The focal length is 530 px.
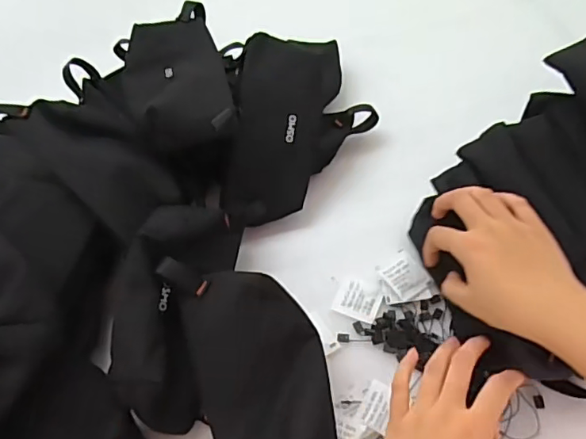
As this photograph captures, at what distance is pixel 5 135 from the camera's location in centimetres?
51.7

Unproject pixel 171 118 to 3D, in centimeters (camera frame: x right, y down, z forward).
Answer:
(-11.4, -9.5, 50.9)

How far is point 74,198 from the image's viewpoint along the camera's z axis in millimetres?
472

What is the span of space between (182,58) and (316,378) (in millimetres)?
352

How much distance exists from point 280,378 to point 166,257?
13.2 cm

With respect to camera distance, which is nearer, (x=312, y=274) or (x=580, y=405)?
(x=580, y=405)

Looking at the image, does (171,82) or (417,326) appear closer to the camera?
(417,326)

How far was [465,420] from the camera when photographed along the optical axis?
34.3 centimetres

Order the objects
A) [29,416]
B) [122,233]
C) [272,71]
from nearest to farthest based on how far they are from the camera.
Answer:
[29,416]
[122,233]
[272,71]

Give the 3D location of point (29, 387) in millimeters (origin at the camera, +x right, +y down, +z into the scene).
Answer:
(-192, 123, 398)

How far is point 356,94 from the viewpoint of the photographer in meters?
0.64

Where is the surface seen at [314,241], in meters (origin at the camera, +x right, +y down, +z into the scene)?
(0.022, 0.022, 0.535)

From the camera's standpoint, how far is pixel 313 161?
1.805 feet

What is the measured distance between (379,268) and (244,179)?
151 mm

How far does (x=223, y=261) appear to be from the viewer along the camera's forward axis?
483 mm

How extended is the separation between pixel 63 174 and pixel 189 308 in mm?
167

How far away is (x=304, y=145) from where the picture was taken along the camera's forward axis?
542 millimetres

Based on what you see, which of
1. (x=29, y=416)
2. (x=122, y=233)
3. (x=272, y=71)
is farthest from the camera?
(x=272, y=71)

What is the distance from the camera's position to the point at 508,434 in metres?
0.41

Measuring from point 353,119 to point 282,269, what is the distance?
7.61 inches

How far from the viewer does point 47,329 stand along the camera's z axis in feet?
1.37

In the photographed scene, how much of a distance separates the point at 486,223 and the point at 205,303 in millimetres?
234

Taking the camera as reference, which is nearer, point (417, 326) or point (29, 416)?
point (29, 416)
